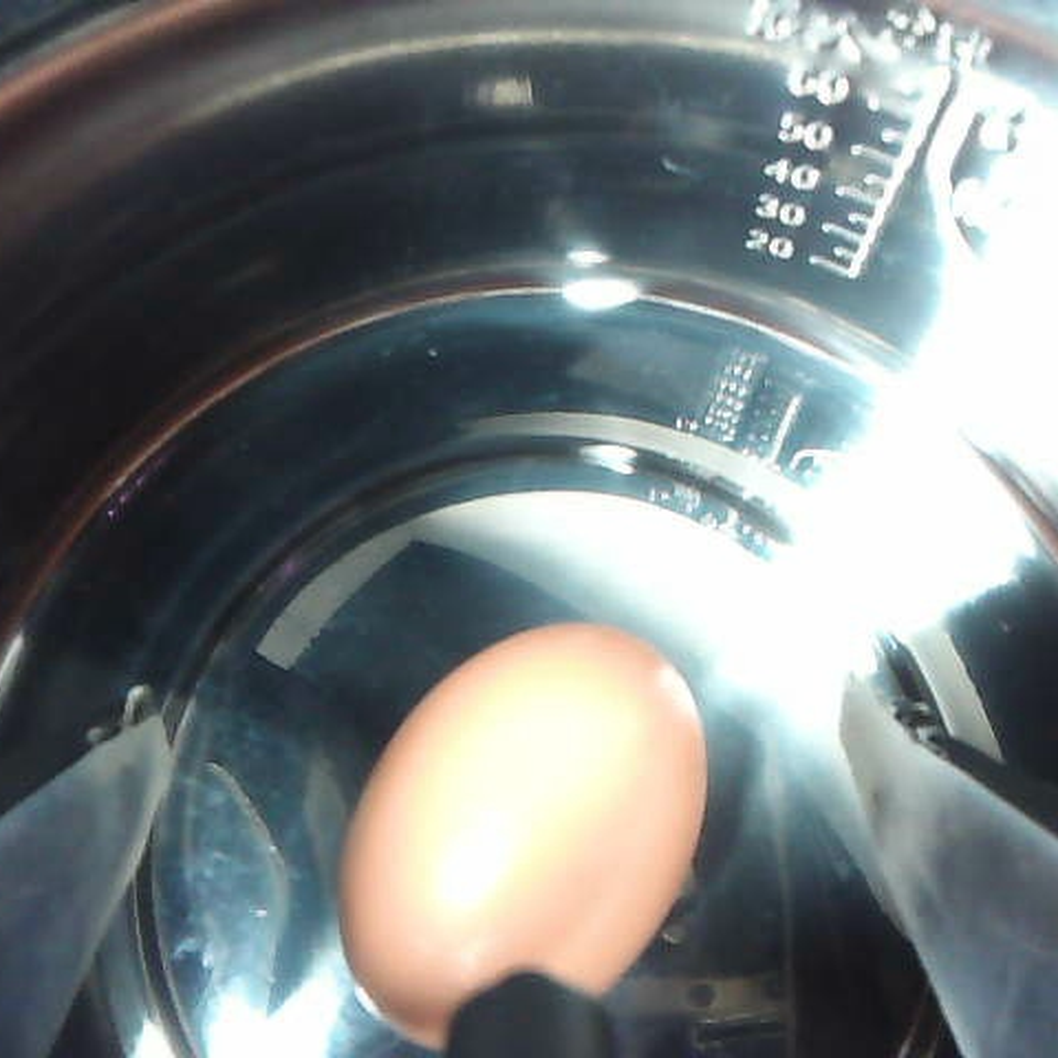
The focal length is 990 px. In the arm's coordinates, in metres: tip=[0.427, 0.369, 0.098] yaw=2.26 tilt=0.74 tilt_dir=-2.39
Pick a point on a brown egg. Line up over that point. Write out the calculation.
Brown egg: at (530, 827)
Going straight down, the gripper lands at: (512, 718)
Error right in the picture ≈ 0.003 m
Error up in the picture ≈ -0.015 m
Picture right, in the arm's axes = (cos(yaw), sin(yaw)) = (cos(2.26), sin(2.26)) = (-0.636, 0.772)
Picture up, in the arm's axes = (-sin(yaw), cos(yaw)) = (-0.772, -0.636)
Move = error right · picture right + error up · picture up = 0.003 · (-0.636, 0.772) + (-0.015) · (-0.772, -0.636) = (0.010, 0.012) m
Goal = tip + move = (0.427, 0.369) + (0.010, 0.012) = (0.437, 0.381) m
Length of the move = √(0.010² + 0.012²) = 0.016 m
Already lined up (within 0.02 m)? 0.016 < 0.02, so yes
